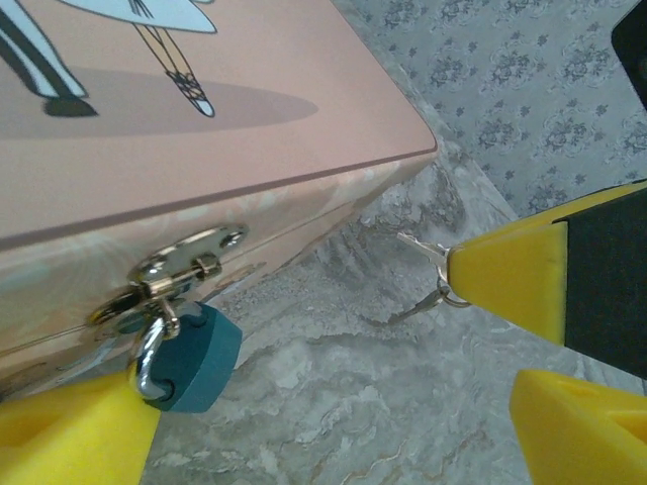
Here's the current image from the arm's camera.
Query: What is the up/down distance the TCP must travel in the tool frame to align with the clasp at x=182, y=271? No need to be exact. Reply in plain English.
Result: Go 4cm up.
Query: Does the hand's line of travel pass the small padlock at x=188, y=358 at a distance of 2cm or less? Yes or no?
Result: no
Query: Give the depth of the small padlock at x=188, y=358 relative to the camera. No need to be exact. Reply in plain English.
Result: Its depth is about 9cm.
